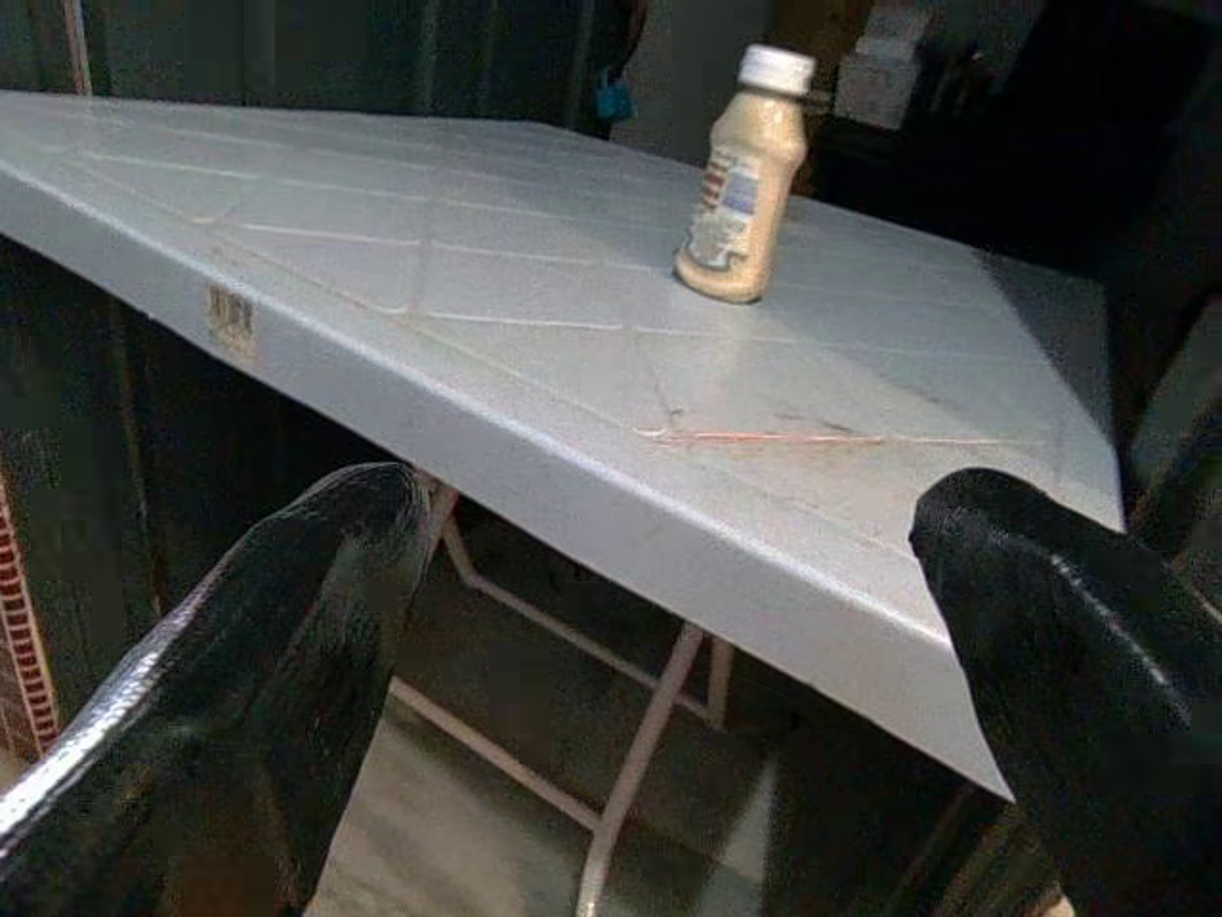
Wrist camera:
(1) Width of the beige bottle @ column 757, row 142 greater than 3 cm?
[A] No
[B] Yes
Solution: [B]
(2) distance from camera to the beige bottle @ column 757, row 142?
[A] 73.1 cm
[B] 42.8 cm
Solution: [B]
